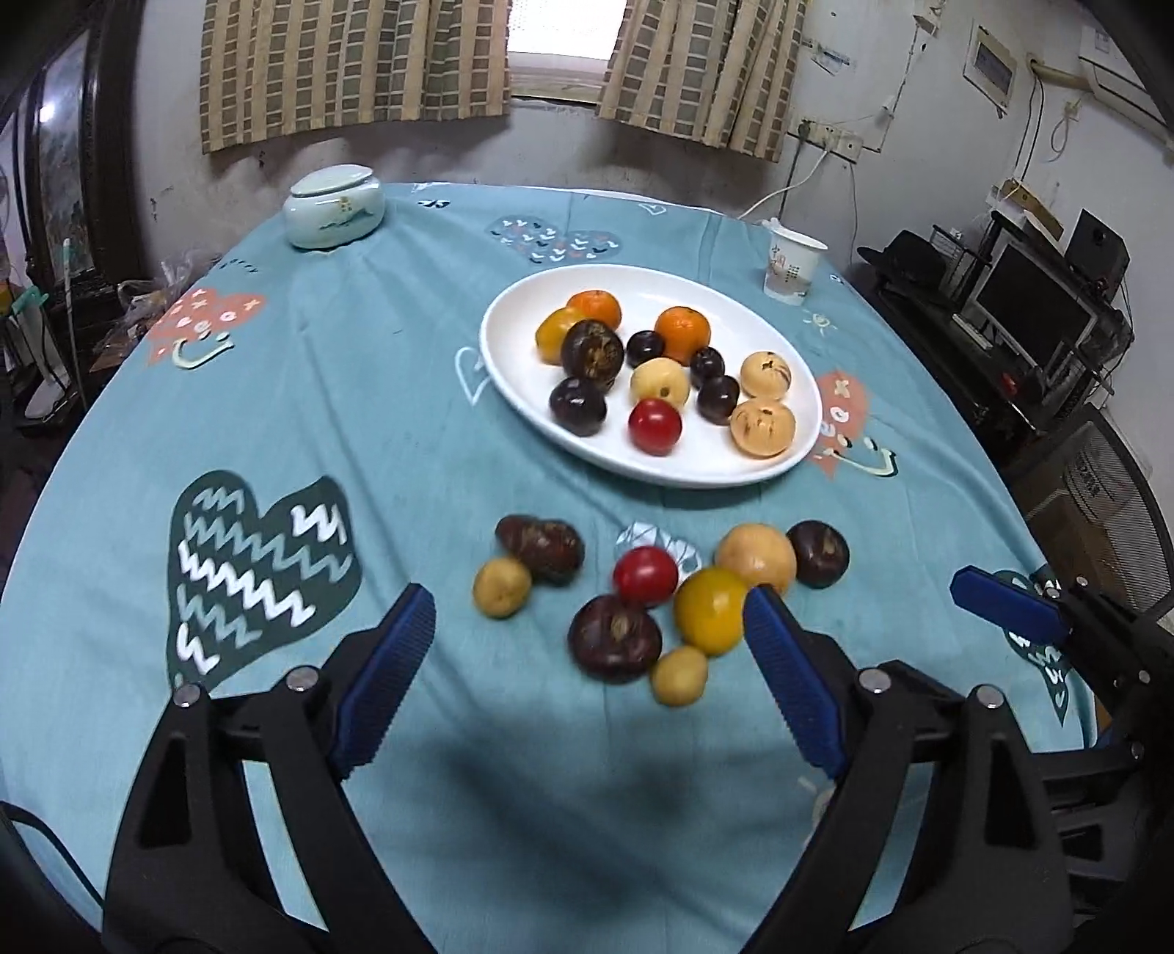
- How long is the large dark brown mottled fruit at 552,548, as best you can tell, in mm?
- Roughly 39 mm
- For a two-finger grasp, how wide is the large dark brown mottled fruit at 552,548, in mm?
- Roughly 26 mm
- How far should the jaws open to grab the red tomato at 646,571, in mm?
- Roughly 30 mm
